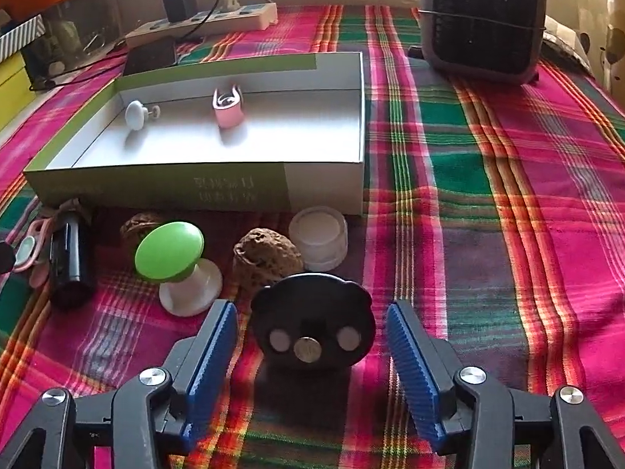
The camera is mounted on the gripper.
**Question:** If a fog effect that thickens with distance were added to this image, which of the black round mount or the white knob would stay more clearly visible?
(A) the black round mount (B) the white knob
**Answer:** A

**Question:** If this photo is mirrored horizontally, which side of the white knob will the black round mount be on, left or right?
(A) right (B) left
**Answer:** B

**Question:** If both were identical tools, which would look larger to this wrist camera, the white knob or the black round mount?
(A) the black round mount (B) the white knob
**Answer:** A

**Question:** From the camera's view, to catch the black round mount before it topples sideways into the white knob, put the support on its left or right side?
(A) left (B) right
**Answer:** A

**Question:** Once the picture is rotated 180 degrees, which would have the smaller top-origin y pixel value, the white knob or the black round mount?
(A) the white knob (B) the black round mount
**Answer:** B

